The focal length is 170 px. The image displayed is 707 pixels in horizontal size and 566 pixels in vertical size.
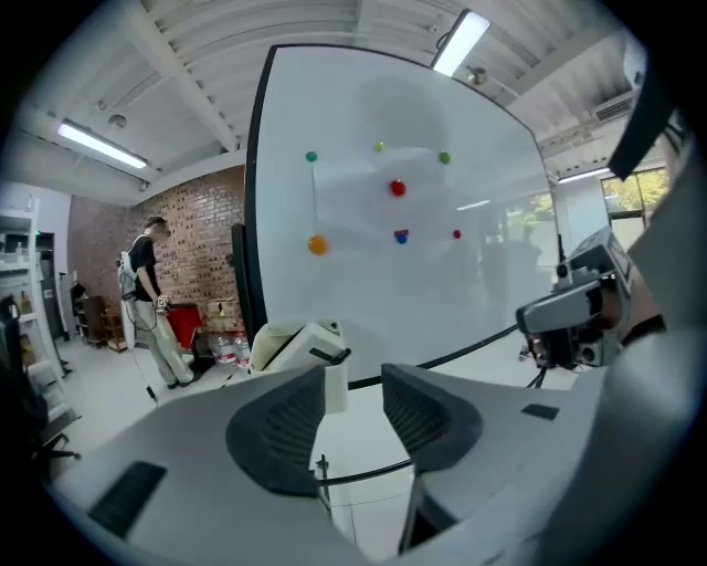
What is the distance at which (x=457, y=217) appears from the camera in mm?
345

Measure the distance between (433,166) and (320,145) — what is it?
0.258 metres

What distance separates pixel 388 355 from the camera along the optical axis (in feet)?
1.027

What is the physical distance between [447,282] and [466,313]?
0.104 meters

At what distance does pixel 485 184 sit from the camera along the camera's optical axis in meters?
0.373

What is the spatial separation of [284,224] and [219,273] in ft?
6.787

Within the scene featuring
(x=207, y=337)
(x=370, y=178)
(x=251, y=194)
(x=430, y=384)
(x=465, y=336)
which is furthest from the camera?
(x=207, y=337)

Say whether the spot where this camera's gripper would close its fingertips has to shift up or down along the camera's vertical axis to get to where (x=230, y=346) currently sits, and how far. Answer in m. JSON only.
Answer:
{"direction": "down", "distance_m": 0.704}

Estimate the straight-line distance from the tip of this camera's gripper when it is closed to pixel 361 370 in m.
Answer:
0.231

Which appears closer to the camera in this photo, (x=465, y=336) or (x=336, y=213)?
(x=336, y=213)

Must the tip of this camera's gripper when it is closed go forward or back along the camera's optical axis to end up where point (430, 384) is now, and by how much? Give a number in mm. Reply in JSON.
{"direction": "back", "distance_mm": 44}

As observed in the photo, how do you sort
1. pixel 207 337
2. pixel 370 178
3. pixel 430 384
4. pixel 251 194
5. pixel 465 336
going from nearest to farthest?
pixel 430 384
pixel 251 194
pixel 370 178
pixel 465 336
pixel 207 337

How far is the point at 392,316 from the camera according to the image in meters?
0.310

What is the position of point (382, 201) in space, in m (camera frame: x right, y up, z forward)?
(0.055, 0.149, 0.299)

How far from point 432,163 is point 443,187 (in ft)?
0.213

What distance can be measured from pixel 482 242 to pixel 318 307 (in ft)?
1.404

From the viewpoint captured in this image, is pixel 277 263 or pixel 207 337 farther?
pixel 207 337

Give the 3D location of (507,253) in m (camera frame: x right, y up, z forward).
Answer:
(0.467, 0.080, 0.400)

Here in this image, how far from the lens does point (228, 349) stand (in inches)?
61.70

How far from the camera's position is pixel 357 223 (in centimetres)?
28.7

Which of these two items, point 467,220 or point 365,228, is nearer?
point 365,228

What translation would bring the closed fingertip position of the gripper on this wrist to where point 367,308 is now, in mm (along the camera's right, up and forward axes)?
(16, 1, 187)

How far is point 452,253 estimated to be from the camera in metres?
0.340

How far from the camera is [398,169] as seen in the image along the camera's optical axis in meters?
0.306

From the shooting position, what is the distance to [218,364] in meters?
1.607

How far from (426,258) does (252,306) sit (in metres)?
0.334

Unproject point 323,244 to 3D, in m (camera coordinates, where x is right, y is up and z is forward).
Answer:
(-0.051, 0.059, 0.273)
